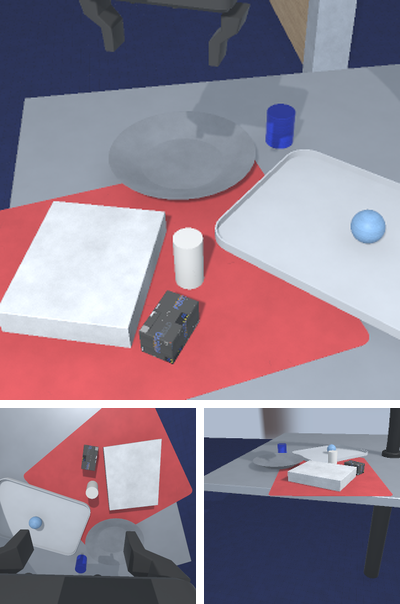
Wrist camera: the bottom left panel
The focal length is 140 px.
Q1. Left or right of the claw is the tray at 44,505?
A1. left

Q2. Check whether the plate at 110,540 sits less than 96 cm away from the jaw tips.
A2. yes

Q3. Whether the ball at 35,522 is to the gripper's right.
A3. no

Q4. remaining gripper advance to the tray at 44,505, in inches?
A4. 12.5 in

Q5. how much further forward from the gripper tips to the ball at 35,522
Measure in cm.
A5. 27.7 cm

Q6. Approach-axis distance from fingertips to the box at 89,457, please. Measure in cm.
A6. 29.2 cm

